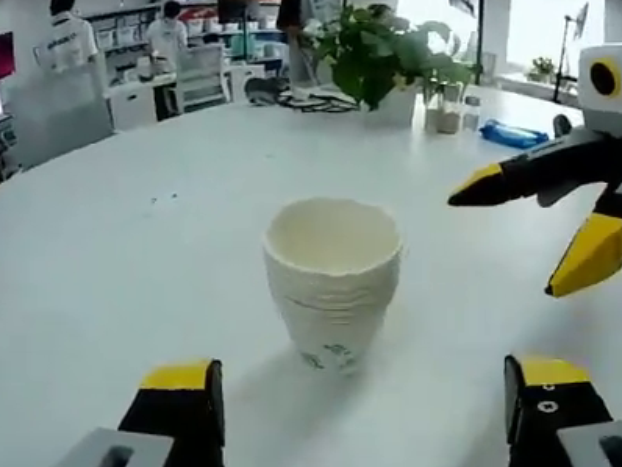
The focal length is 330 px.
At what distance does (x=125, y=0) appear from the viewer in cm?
346.5

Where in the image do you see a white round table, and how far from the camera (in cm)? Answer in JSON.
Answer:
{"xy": [89, 239], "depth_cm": 38.8}

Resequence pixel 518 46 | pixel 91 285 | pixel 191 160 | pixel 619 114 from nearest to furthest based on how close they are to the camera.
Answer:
pixel 619 114
pixel 91 285
pixel 191 160
pixel 518 46

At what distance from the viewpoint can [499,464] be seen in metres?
0.146

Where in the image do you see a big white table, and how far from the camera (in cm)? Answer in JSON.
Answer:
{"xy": [89, 288], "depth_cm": 30.8}

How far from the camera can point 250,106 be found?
3.456 feet

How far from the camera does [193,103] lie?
8.930ft

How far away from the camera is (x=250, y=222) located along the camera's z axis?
16.24 inches

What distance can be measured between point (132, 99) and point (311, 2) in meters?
1.801

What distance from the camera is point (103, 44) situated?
3.454m

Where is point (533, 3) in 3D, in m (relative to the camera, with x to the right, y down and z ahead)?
(3.409, -3.650, 3.393)

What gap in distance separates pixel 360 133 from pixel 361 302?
2.091ft

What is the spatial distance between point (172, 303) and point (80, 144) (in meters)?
1.253

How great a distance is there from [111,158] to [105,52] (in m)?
4.441

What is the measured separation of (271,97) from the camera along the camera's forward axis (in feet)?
3.424

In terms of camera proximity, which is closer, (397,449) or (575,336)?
(397,449)

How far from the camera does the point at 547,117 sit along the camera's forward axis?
38.91 inches

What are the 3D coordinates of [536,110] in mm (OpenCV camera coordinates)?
(975, -534, 1125)

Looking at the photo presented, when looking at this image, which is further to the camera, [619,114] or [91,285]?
[91,285]

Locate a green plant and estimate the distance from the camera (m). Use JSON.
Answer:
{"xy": [378, 50], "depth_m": 0.628}
